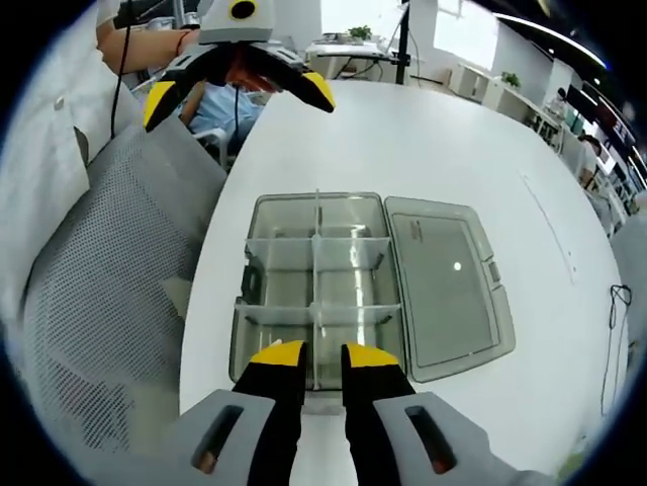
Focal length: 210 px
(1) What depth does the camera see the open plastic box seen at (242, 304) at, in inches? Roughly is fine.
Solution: 6 in
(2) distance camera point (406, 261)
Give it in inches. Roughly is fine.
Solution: 7 in
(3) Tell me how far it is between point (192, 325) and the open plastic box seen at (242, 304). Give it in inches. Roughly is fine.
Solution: 3 in
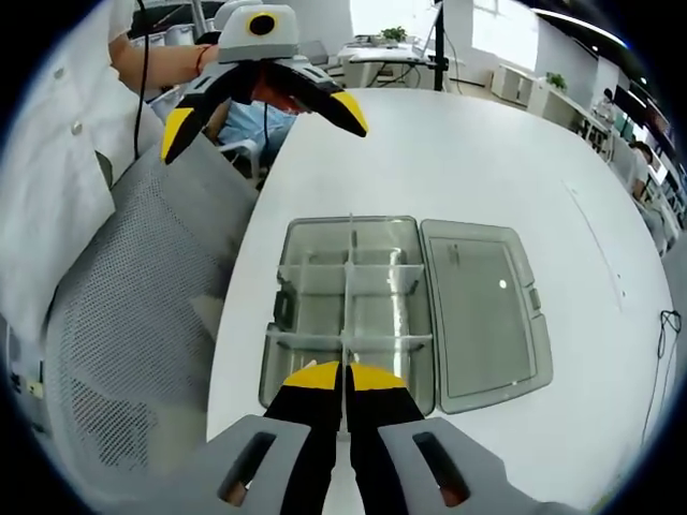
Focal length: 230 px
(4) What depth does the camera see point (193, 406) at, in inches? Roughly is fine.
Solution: 6 in
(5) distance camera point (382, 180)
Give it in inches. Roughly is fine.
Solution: 12 in
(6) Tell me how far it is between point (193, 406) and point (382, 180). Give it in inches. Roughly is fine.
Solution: 14 in
